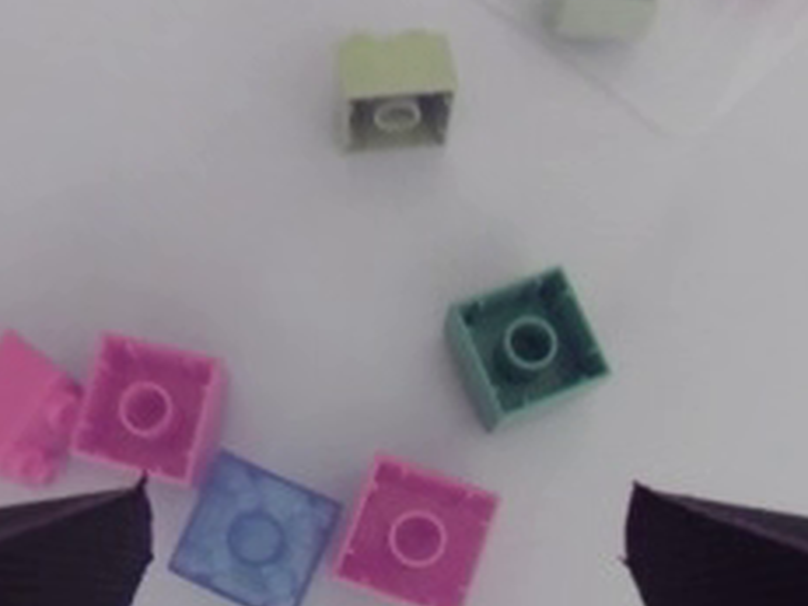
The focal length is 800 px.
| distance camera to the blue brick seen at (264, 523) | 177 mm |
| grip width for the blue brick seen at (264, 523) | 31 mm |
